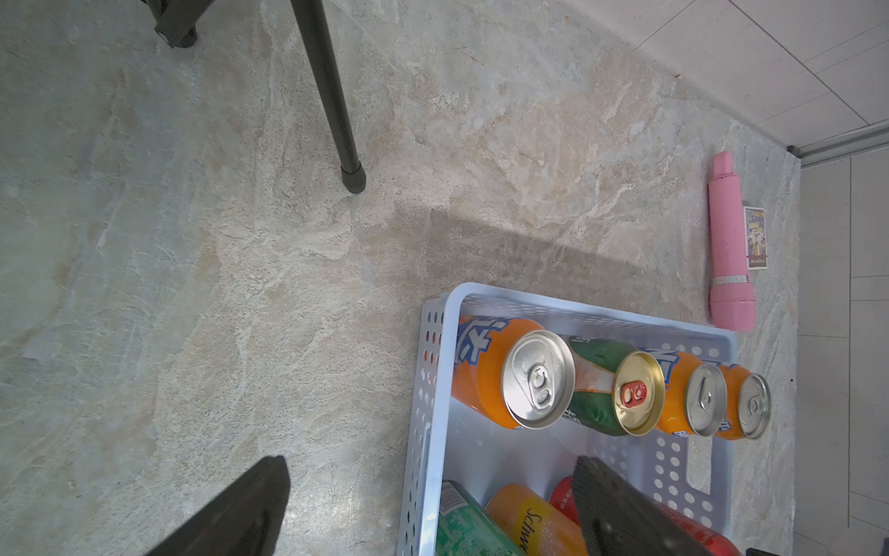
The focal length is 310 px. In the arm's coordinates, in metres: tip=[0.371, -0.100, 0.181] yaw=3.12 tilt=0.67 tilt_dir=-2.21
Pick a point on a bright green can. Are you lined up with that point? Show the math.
Bright green can: at (470, 535)
Spot straight below the gripper: (346, 373)
Offset right in the picture ~ 0.070 m
Offset up in the picture ~ -0.095 m
Picture right, in the arm's axes = (cos(yaw), sin(yaw)) = (cos(3.12), sin(3.12)) = (-1.000, 0.022)
Picture up, in the arm's axes = (-sin(yaw), cos(yaw)) = (-0.022, -1.000)
Move = offset right * picture right + offset up * picture up = 0.070 * (-1.000, 0.022) + (-0.095) * (-0.022, -1.000) = (-0.068, 0.097) m
Target = tip + move = (0.371, -0.100) + (-0.068, 0.097) = (0.303, -0.003) m
Distance to move = sqrt((-0.068)**2 + 0.097**2) = 0.118 m
Lined up (within 0.02 m)? 0.118 >= 0.02, so no
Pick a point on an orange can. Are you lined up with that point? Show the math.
Orange can: at (514, 363)
Spot straight below the gripper: (346, 373)
Offset right in the picture ~ 0.076 m
Offset up in the picture ~ 0.016 m
Picture right, in the arm's axes = (cos(yaw), sin(yaw)) = (cos(3.12), sin(3.12)) = (-1.000, 0.022)
Picture up, in the arm's axes = (-sin(yaw), cos(yaw)) = (-0.022, -1.000)
Move = offset right * picture right + offset up * picture up = 0.076 * (-1.000, 0.022) + 0.016 * (-0.022, -1.000) = (-0.076, -0.014) m
Target = tip + move = (0.371, -0.100) + (-0.076, -0.014) = (0.295, -0.114) m
Distance to move = sqrt((-0.076)**2 + (-0.014)**2) = 0.077 m
Lined up (within 0.02 m)? 0.077 >= 0.02, so no
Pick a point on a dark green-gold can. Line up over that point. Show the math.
Dark green-gold can: at (618, 396)
Spot straight below the gripper: (346, 373)
Offset right in the picture ~ 0.159 m
Offset up in the picture ~ -0.010 m
Picture right, in the arm's axes = (cos(yaw), sin(yaw)) = (cos(3.12), sin(3.12)) = (-1.000, 0.022)
Picture up, in the arm's axes = (-sin(yaw), cos(yaw)) = (-0.022, -1.000)
Move = offset right * picture right + offset up * picture up = 0.159 * (-1.000, 0.022) + (-0.010) * (-0.022, -1.000) = (-0.159, 0.013) m
Target = tip + move = (0.371, -0.100) + (-0.159, 0.013) = (0.212, -0.087) m
Distance to move = sqrt((-0.159)**2 + 0.013**2) = 0.160 m
Lined up before moving (within 0.02 m)? 0.160 >= 0.02, so no
